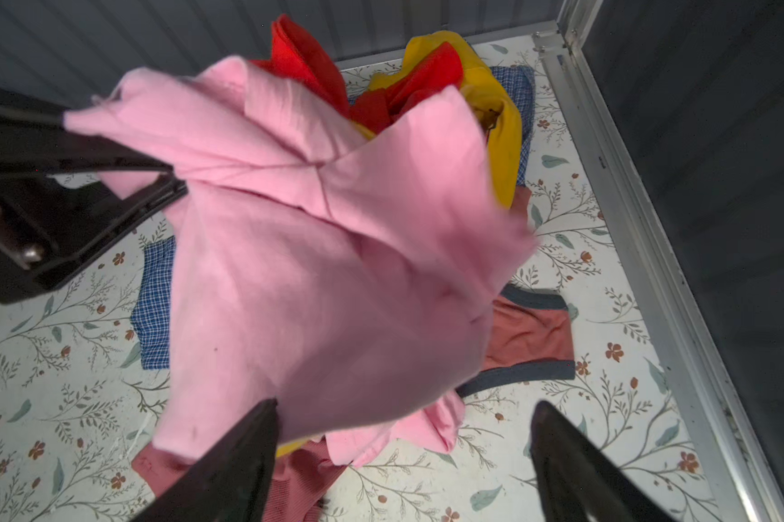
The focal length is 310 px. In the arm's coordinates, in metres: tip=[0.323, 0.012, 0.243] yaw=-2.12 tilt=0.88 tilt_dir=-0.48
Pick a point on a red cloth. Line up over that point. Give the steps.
Red cloth: pixel (307, 473)
Going straight down, the gripper lands at: (405, 412)
Offset right in the picture ~ -0.098 m
Offset up in the picture ~ -0.055 m
Picture right, in the arm's axes = (cos(yaw), sin(yaw)) = (cos(-2.12), sin(-2.12)) = (-0.522, -0.853)
Picture up, in the arm's axes = (-sin(yaw), cos(yaw)) = (0.853, -0.522)
Move = offset right * picture right + offset up * picture up = -0.098 * (-0.522, -0.853) + (-0.055) * (0.853, -0.522) = (0.004, 0.112) m
Target = tip + move = (0.323, 0.012) + (0.004, 0.112) = (0.327, 0.124) m
Length of the move = sqrt(0.004**2 + 0.112**2) = 0.112 m
Lined up before the move (within 0.02 m)? 0.112 >= 0.02, so no
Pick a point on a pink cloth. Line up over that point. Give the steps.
Pink cloth: pixel (431, 426)
Going straight down, the gripper lands at: (405, 412)
Offset right in the picture ~ 0.009 m
Offset up in the picture ~ -0.023 m
Picture right, in the arm's axes = (cos(yaw), sin(yaw)) = (cos(-2.12), sin(-2.12)) = (-0.522, -0.853)
Picture up, in the arm's axes = (-sin(yaw), cos(yaw)) = (0.853, -0.522)
Move = offset right * picture right + offset up * picture up = 0.009 * (-0.522, -0.853) + (-0.023) * (0.853, -0.522) = (-0.024, 0.004) m
Target = tip + move = (0.323, 0.012) + (-0.024, 0.004) = (0.299, 0.016) m
Length of the move = sqrt((-0.024)**2 + 0.004**2) = 0.024 m
Lined up before the move (within 0.02 m)? 0.024 >= 0.02, so no
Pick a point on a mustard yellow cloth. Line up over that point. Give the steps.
Mustard yellow cloth: pixel (482, 91)
Going straight down, the gripper lands at: (405, 412)
Offset right in the picture ~ 0.073 m
Offset up in the picture ~ 0.260 m
Picture right, in the arm's axes = (cos(yaw), sin(yaw)) = (cos(-2.12), sin(-2.12)) = (-0.522, -0.853)
Picture up, in the arm's axes = (-sin(yaw), cos(yaw)) = (0.853, -0.522)
Move = offset right * picture right + offset up * picture up = 0.073 * (-0.522, -0.853) + 0.260 * (0.853, -0.522) = (0.184, -0.198) m
Target = tip + move = (0.323, 0.012) + (0.184, -0.198) = (0.507, -0.186) m
Length of the move = sqrt(0.184**2 + (-0.198)**2) = 0.270 m
Lined up before the move (within 0.02 m)? 0.270 >= 0.02, so no
